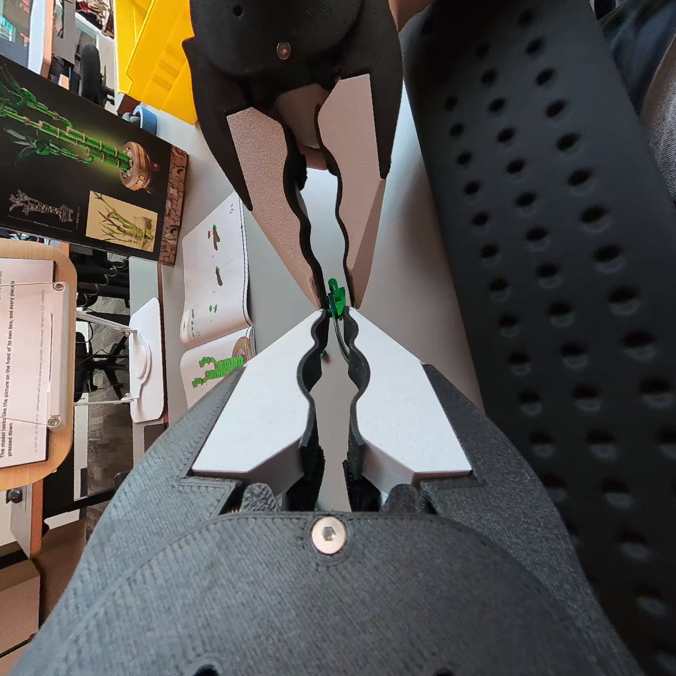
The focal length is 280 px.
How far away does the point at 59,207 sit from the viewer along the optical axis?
1.251 ft

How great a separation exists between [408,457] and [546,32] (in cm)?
24.1

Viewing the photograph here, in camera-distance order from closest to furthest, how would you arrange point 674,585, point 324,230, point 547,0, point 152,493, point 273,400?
point 152,493, point 273,400, point 674,585, point 547,0, point 324,230

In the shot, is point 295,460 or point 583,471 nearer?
point 295,460

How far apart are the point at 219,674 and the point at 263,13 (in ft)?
0.630

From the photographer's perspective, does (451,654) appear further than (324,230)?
No

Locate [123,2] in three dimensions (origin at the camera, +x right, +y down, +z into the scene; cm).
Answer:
(-33.5, -52.4, 44.3)

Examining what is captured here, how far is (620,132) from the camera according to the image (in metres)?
0.139

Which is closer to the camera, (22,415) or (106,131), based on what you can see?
(22,415)

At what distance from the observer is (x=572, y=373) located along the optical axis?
0.144 metres

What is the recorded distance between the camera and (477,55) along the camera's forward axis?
0.588 feet

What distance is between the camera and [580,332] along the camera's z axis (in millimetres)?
142

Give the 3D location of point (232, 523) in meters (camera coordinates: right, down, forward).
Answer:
(-0.019, 0.034, 0.052)

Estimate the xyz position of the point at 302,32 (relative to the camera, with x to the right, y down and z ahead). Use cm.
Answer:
(-1.4, -12.4, 11.5)

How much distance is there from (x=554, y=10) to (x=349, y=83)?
14.1cm

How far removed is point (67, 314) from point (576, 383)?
58.6 cm

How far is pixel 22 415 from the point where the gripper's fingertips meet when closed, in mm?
482

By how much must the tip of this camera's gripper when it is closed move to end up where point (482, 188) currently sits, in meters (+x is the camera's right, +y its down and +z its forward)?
(0.089, -0.077, 0.020)

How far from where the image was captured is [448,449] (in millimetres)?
69

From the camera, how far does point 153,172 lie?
0.451 meters

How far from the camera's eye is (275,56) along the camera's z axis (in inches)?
4.66

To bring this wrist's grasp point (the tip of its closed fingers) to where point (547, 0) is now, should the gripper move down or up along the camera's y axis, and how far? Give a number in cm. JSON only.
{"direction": "up", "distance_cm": 17.5}

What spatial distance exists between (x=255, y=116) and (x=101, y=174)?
1.408ft

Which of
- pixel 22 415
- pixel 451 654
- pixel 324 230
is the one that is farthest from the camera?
pixel 22 415

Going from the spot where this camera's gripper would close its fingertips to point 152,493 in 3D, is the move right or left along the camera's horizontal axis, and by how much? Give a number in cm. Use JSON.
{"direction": "left", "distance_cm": 3.9}

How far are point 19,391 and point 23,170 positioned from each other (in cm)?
28.1

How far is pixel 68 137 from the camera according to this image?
14.80 inches
